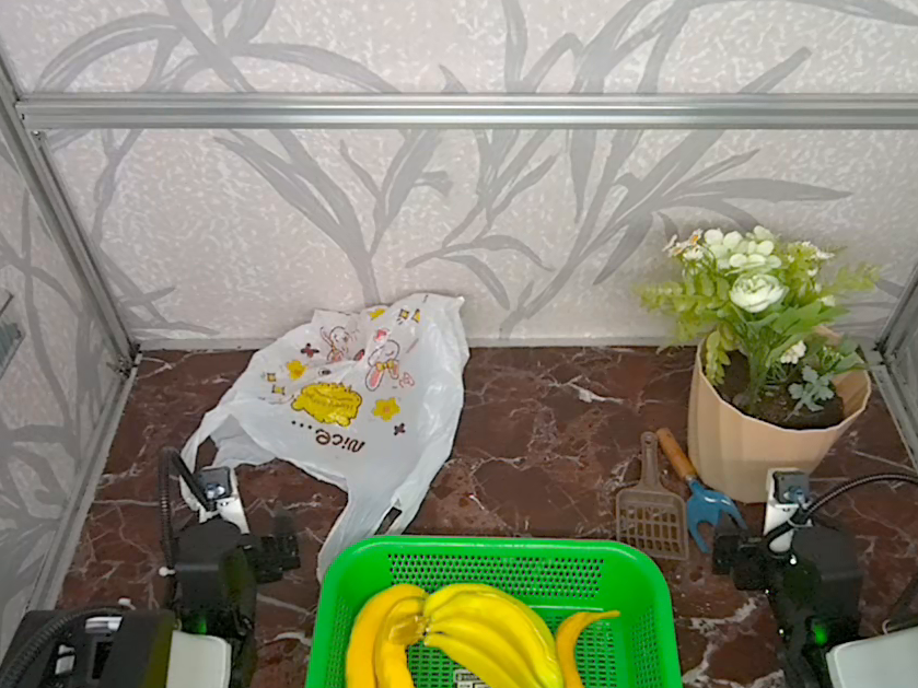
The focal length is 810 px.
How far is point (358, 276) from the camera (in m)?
1.182
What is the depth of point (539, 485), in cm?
107.3
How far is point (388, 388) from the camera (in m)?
1.106
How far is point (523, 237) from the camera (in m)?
1.130
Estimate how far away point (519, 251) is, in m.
1.145
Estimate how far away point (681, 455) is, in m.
1.074
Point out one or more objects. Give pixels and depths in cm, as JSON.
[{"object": "artificial white flower plant", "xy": [759, 304], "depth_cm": 86.0}]
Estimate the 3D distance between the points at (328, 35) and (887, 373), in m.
0.942
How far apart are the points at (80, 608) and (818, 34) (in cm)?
109.5
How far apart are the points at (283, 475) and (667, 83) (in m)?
0.689
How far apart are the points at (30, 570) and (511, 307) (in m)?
0.748
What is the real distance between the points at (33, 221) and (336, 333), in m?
0.415
